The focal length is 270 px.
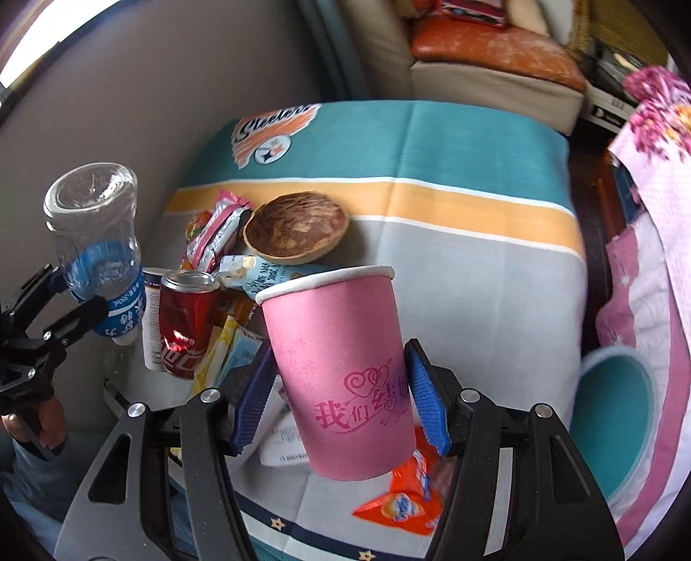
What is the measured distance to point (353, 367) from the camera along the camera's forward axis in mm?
86

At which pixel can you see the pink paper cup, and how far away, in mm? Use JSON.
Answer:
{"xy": [341, 376], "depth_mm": 86}

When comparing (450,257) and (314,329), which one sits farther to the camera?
(450,257)

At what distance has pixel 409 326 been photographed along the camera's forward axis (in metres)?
0.21

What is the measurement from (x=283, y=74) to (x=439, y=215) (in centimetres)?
78.2

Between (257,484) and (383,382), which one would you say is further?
(257,484)

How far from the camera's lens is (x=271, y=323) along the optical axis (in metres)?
0.10

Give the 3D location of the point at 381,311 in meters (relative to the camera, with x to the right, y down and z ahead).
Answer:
(0.014, 0.012, 0.093)

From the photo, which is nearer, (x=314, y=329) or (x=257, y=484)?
(x=314, y=329)

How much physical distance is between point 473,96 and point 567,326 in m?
0.87

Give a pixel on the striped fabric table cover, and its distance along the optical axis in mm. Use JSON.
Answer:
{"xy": [454, 181], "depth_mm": 250}

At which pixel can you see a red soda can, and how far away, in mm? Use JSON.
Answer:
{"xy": [186, 319], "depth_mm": 197}

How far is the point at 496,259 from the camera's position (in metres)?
0.21

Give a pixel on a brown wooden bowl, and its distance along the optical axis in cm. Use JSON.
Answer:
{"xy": [296, 233], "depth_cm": 27.7}

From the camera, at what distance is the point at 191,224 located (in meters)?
0.31

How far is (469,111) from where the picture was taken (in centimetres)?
28.4

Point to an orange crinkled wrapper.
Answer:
(402, 505)

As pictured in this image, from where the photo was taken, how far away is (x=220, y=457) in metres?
0.05

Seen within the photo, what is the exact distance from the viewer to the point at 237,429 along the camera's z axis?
6.5cm

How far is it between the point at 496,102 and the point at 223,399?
3.400ft

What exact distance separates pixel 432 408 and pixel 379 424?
0.02m

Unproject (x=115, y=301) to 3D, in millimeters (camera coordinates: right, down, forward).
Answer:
(-155, 16, 134)
